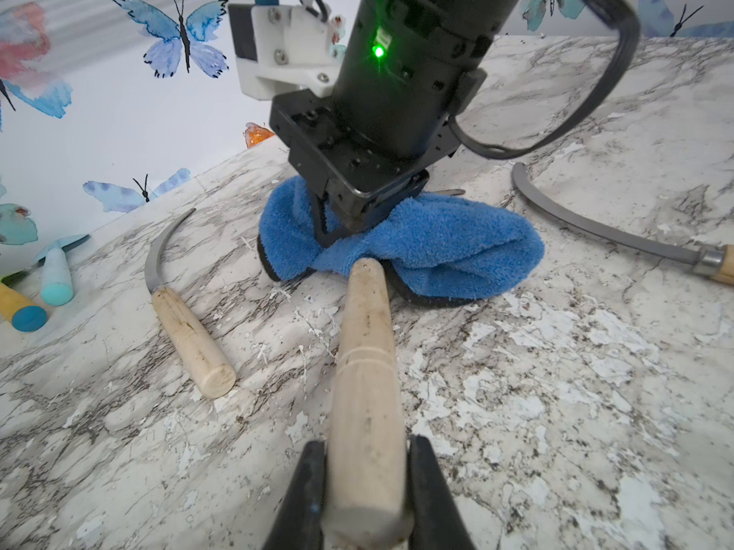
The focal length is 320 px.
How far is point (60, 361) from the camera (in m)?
0.276
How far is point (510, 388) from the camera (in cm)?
17.4
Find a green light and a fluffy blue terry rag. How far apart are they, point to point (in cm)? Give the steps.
Green light: at (378, 51), depth: about 12.5 cm
Fluffy blue terry rag: at (445, 251), depth: about 17.9 cm
Gap across the image: about 8.2 cm
Depth gap = 17.9 - 12.5 = 5.4 cm
Straight-line distance = sqrt(gap across the image^2 + depth gap^2) = sqrt(8.2^2 + 5.4^2) = 9.8 cm
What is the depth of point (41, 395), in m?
0.255
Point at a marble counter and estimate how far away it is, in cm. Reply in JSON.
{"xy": [580, 427], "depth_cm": 15.5}
